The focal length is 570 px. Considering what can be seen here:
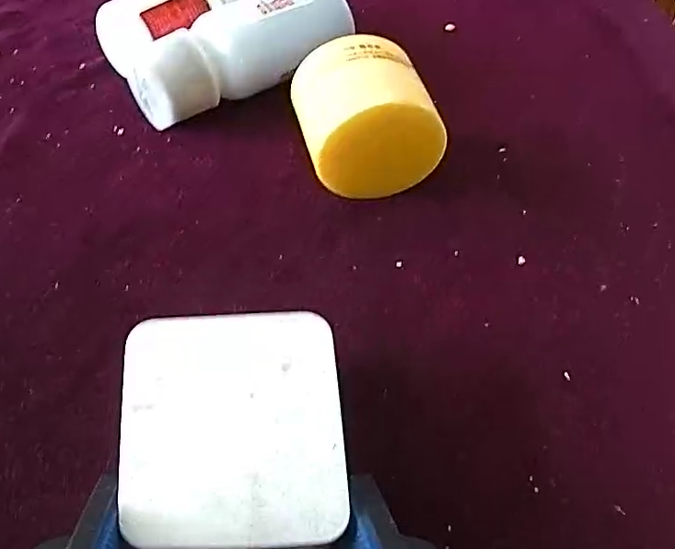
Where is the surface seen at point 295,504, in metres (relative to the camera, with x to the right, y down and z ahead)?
(-0.007, 0.041, 0.096)

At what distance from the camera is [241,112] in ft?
0.619

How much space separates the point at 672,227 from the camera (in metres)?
0.179

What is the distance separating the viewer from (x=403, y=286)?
154 millimetres

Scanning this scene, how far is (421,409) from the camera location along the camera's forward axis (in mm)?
135

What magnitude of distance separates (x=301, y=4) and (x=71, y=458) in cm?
15.8

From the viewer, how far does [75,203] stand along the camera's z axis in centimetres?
16.2

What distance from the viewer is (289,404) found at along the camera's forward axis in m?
0.107

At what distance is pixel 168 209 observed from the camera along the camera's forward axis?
0.533 ft

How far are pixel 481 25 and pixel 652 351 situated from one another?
0.535 ft

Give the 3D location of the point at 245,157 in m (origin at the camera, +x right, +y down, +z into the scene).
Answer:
(-0.028, -0.038, 0.177)

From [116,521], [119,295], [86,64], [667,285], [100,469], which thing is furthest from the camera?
[86,64]

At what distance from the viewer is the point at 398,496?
4.81 inches

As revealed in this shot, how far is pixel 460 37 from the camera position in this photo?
0.755 feet

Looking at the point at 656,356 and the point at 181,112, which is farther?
the point at 181,112

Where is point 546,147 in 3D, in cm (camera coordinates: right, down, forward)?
(7.7, -4.7, 19.4)

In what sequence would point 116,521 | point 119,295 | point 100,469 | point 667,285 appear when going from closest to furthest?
point 116,521 < point 100,469 < point 119,295 < point 667,285

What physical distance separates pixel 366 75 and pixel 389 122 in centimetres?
1.5

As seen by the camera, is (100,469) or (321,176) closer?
(100,469)

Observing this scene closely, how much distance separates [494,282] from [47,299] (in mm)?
125

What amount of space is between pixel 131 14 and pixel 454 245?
0.133 m

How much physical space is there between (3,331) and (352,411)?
0.096 m

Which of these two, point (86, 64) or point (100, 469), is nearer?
point (100, 469)
